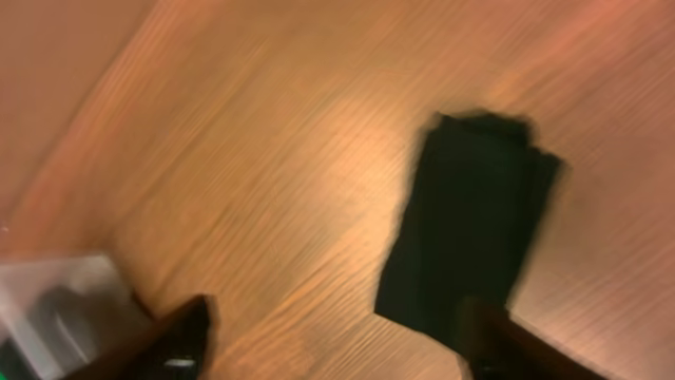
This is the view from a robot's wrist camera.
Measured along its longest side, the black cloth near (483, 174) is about 21.5 cm.
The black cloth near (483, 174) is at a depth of 30.9 cm.
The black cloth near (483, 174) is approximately 11.1 cm in width.
